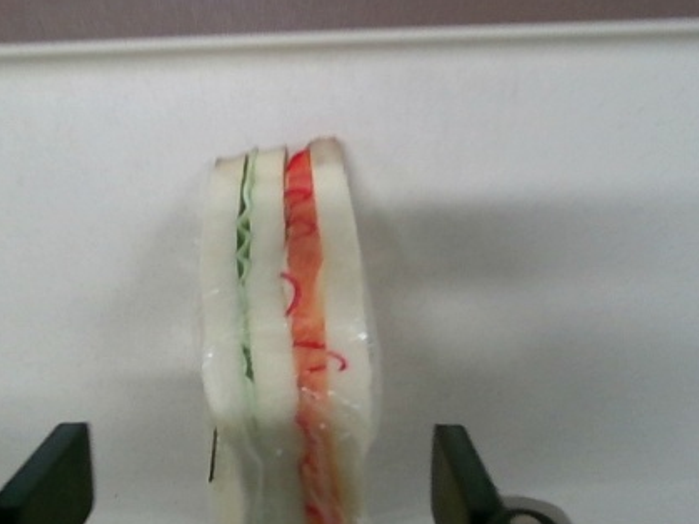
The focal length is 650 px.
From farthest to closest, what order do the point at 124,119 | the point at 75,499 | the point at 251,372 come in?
the point at 124,119
the point at 251,372
the point at 75,499

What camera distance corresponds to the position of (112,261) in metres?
0.24

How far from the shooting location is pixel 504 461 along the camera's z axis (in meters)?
0.27

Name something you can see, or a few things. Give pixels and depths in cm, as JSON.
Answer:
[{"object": "tray", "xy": [611, 242], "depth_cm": 25.2}, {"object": "sandwich", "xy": [286, 357], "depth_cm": 17.4}]

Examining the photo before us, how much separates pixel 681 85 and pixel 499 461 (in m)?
0.16

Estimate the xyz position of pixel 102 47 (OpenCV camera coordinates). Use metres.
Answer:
(-0.088, -0.076, 0.223)

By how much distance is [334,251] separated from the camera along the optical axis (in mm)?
190

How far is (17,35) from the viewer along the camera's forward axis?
22.5cm

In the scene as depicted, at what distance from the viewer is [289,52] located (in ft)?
0.75

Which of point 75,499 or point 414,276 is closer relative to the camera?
point 75,499

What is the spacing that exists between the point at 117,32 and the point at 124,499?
184 mm

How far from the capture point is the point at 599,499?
0.28 meters

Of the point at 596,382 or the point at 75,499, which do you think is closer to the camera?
the point at 75,499

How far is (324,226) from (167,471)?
133 mm

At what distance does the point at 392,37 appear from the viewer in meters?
0.23

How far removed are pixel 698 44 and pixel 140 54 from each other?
0.663ft

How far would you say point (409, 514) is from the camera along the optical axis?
0.890ft

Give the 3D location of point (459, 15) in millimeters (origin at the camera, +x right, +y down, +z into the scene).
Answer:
(39, -89, 231)
